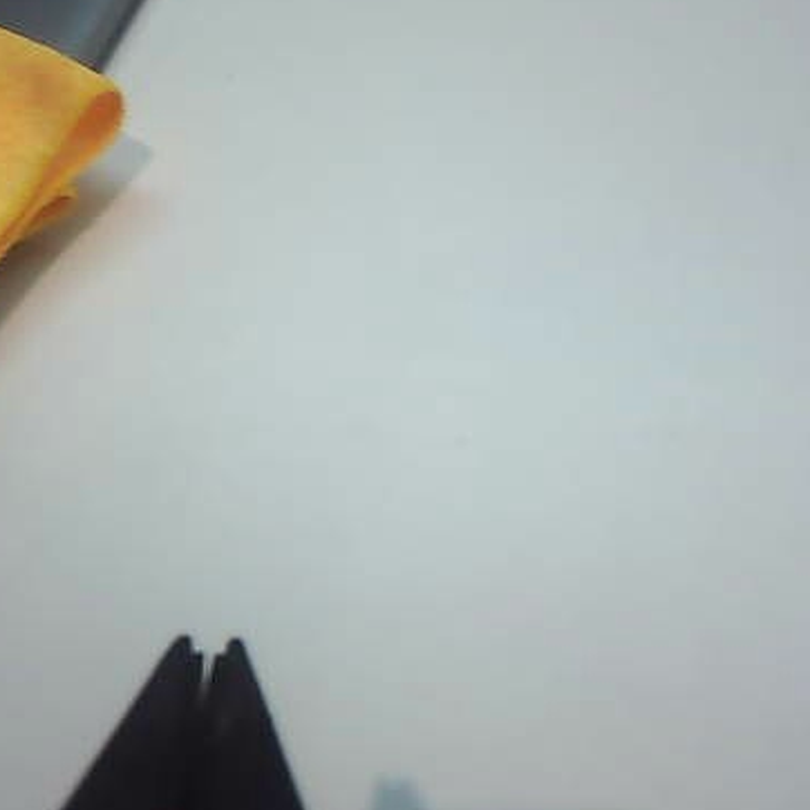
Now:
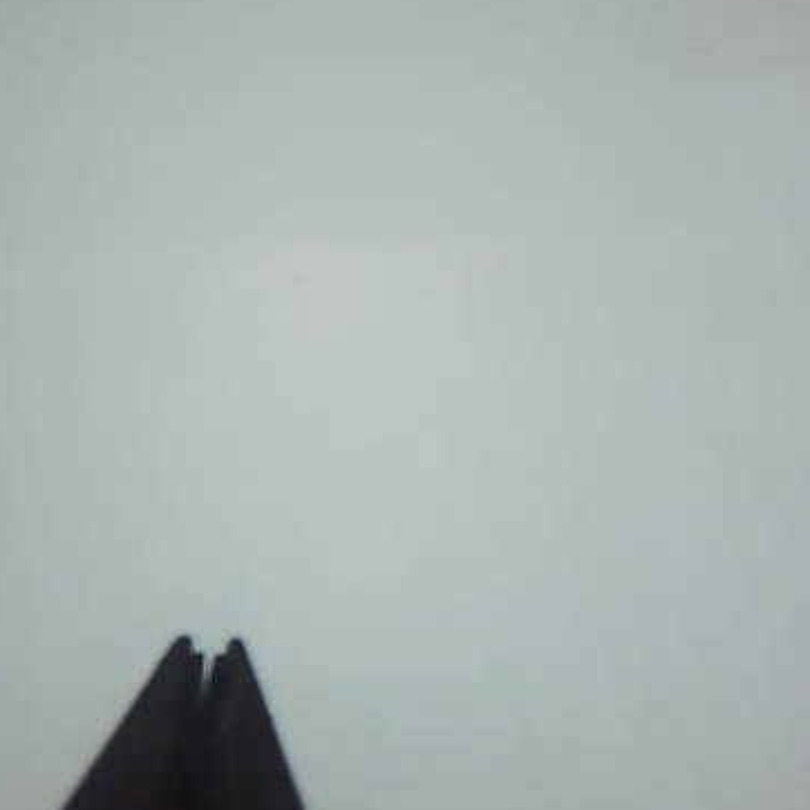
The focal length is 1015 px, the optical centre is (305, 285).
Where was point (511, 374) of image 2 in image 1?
out of view
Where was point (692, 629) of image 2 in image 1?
out of view
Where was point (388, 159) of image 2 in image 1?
[790, 242]
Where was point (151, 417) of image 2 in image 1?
[517, 637]
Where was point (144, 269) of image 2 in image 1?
[493, 400]
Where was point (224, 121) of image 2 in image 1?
[575, 157]
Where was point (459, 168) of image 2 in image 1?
out of view
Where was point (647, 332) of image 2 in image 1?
out of view
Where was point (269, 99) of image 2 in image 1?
[630, 122]
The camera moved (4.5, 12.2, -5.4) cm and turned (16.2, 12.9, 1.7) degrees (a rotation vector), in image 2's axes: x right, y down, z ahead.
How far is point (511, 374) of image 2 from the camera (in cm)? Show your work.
Same point in image 1: out of view, so can't triangulate
Depth ≈ 28.8 cm
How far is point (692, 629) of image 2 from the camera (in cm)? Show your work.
Same point in image 1: out of view, so can't triangulate
Depth ≈ 22.4 cm
